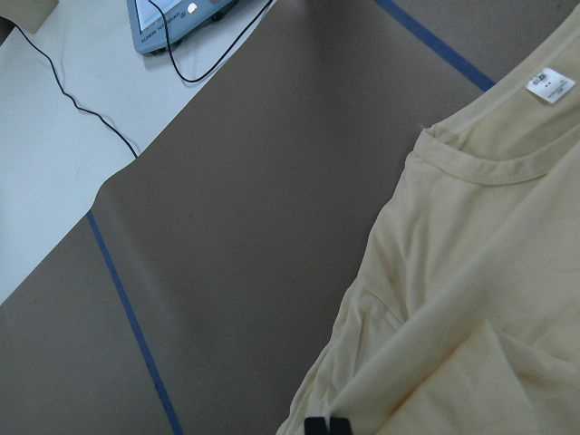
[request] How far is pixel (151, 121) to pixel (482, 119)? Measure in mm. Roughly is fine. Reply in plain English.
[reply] ~493 millimetres
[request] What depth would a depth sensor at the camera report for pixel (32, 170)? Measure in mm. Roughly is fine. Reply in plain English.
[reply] Maybe 775 millimetres.
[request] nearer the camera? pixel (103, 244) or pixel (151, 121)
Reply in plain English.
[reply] pixel (103, 244)
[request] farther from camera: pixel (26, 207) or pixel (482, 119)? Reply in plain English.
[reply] Farther: pixel (26, 207)
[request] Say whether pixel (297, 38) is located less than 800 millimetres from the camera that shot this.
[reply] Yes
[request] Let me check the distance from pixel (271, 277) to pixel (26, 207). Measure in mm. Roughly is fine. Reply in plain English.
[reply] It's about 601 millimetres.
